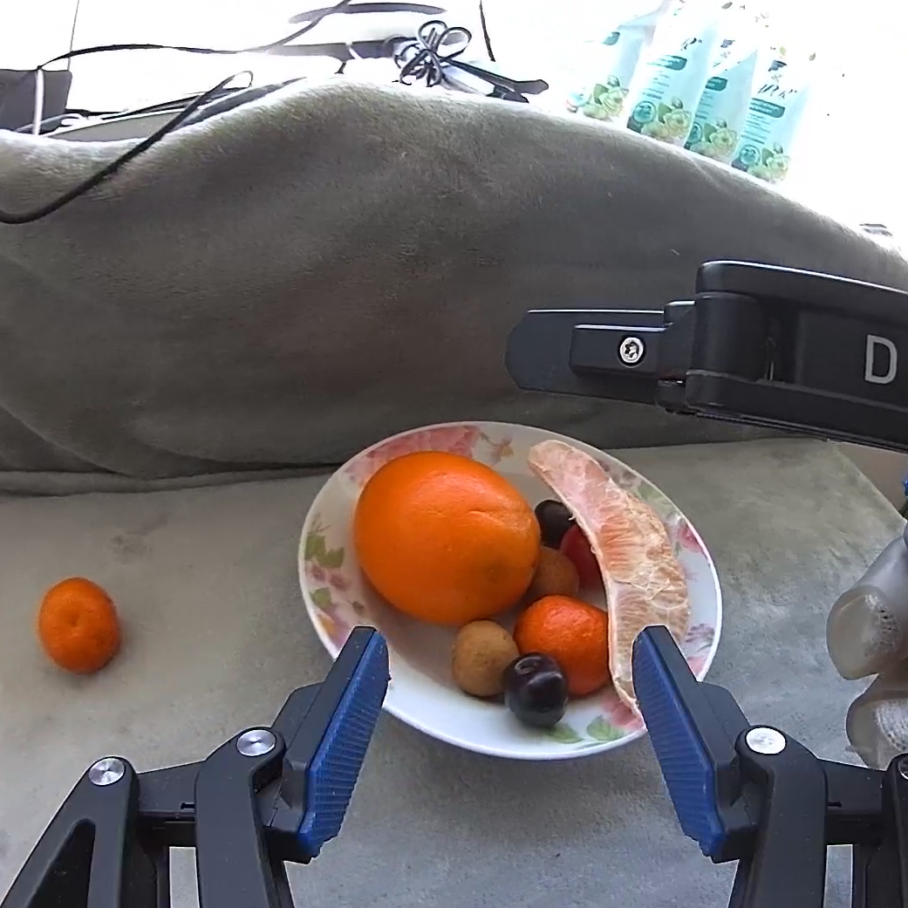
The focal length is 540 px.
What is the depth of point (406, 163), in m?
0.181
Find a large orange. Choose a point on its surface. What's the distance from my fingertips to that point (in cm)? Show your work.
Where the fingertips would meet: at (509, 637), depth ≈ 13.1 cm
Large orange: at (445, 535), depth ≈ 17.8 cm
Forward = object depth − fingertip depth = 17.8 − 13.1 = 4.7 cm
Right of the fingertips ≈ -2.1 cm
Down from the fingertips ≈ -2.2 cm
Straight-line distance = √(forward² + right² + down²) = √(4.7² + (-2.1)² + (-2.2)²) = 5.6 cm
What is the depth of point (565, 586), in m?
0.217
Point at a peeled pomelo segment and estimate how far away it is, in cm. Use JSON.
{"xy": [644, 578], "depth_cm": 19.2}
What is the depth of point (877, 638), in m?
0.088
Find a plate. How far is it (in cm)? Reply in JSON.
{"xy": [338, 597], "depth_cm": 19.1}
